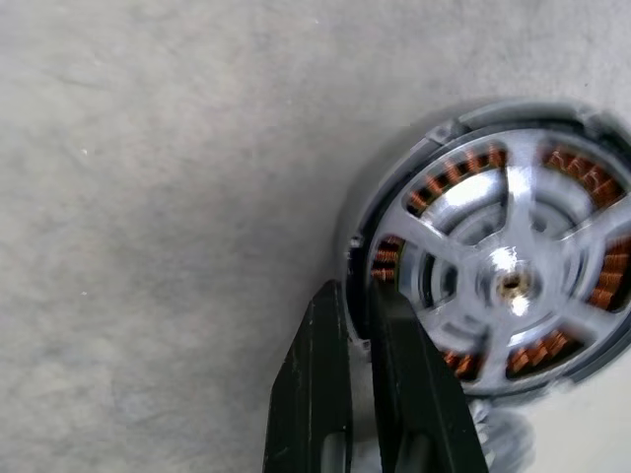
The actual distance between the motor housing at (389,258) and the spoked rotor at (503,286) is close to 28 mm.
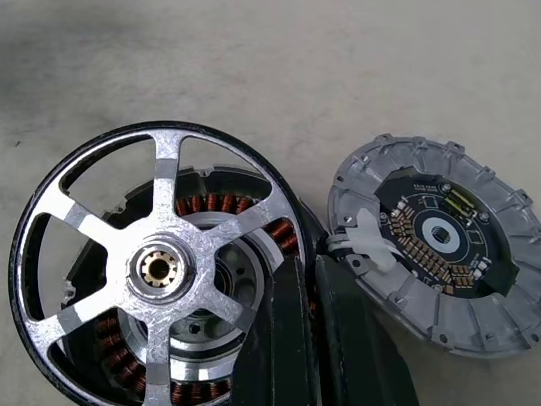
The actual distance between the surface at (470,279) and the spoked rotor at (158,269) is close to 98 mm.
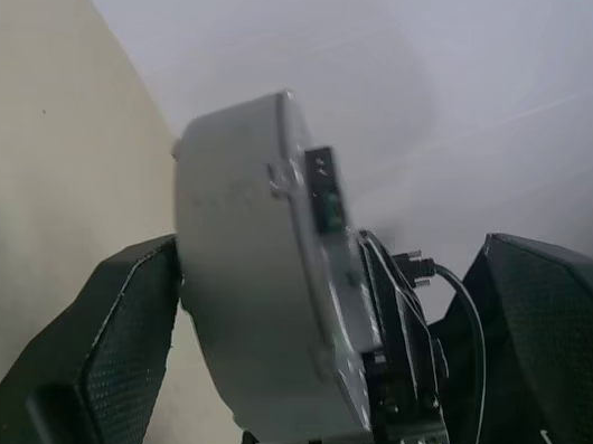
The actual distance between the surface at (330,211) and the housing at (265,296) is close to 21 mm.
